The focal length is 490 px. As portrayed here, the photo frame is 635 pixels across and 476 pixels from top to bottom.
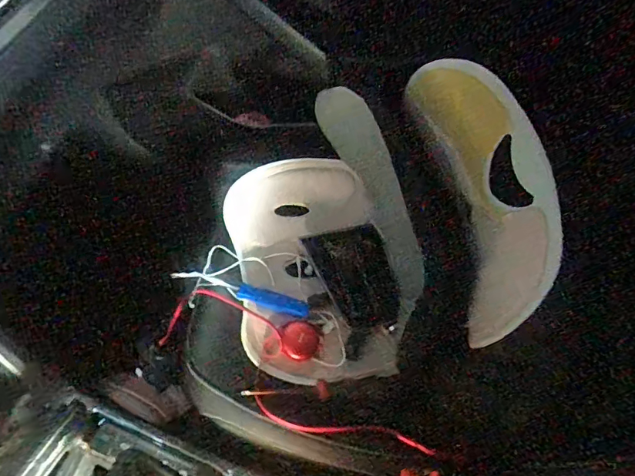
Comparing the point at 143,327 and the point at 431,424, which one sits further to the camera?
the point at 143,327

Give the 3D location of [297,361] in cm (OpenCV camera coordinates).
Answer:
(-2.6, 15.8, 63.0)

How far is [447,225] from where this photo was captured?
2.044ft

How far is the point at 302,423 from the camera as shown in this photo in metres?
0.603

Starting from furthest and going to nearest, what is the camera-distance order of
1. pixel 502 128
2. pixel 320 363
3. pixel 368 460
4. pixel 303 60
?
1. pixel 303 60
2. pixel 320 363
3. pixel 368 460
4. pixel 502 128

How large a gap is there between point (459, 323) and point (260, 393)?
0.835ft

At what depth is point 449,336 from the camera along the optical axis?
22.37 inches

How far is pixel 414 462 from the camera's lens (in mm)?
582

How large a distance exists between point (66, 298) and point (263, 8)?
1.700 ft

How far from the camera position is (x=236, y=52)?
811mm

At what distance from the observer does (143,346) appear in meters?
0.758

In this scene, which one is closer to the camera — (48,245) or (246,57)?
(48,245)

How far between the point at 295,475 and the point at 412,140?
1.460ft

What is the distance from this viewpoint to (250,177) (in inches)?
28.53

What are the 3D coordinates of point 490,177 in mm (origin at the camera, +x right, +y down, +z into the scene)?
(195, -68, 554)

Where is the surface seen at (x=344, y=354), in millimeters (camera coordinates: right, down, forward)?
(36, 158, 664)

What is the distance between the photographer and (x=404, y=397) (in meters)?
0.612

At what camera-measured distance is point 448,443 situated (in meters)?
0.579

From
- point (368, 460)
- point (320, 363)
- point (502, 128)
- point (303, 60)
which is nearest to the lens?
point (502, 128)

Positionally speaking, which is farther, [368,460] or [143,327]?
[143,327]

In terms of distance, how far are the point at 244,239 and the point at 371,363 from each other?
0.245 meters

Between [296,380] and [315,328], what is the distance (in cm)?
8.1

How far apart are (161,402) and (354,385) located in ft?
1.020
